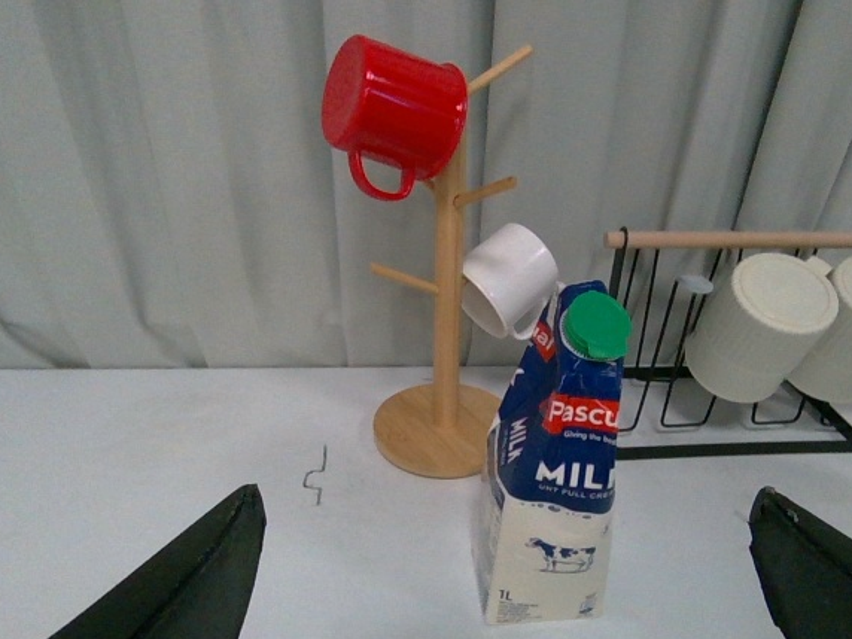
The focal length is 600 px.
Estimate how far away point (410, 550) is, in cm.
42.3
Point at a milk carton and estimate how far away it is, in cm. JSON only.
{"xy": [542, 520], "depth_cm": 30.9}
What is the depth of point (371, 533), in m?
0.43
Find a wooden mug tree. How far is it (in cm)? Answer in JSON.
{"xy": [431, 428], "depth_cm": 52.0}
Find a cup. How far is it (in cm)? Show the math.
Pixel: (393, 105)
Edges: (366, 193), (410, 54)
Span in pixels = sqrt((410 - 366)^2 + (193 - 54)^2) = 146 px
Physical span: about 8.4 cm
Distance from the camera = focal length * physical span / span in pixels = 600 * 8.4 / 146 = 34.5 cm
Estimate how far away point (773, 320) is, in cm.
40.9
